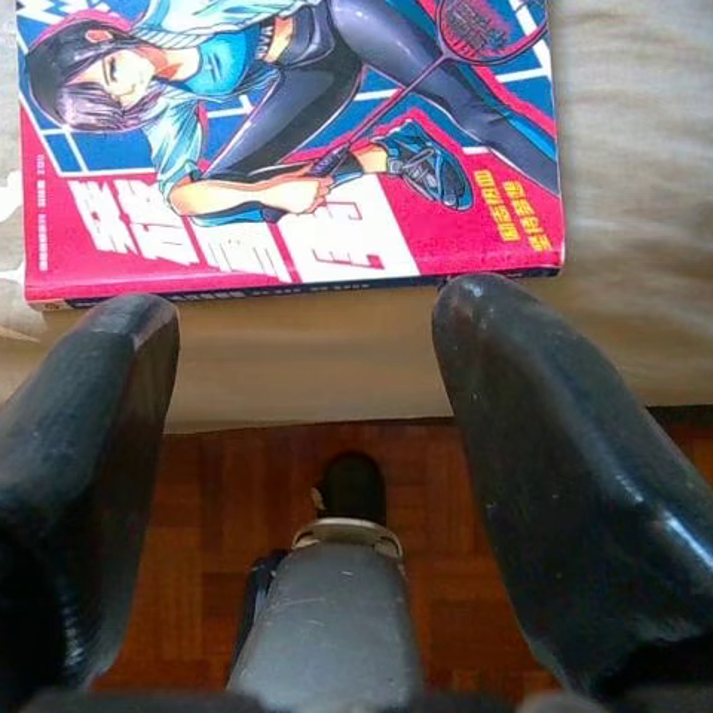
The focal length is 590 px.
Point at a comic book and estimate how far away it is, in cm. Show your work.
Pixel: (223, 149)
Edge pixels: (22, 154), (555, 136)
Span in pixels = √((555 − 22)² + (154 − 136)²) = 533 px
Physical span ≈ 20.9 cm
Depth = focal length × physical span / span in pixels = 590 × 20.9 / 533 = 23.1 cm
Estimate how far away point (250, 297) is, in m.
0.240
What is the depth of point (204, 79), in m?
0.237
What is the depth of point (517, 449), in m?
0.071
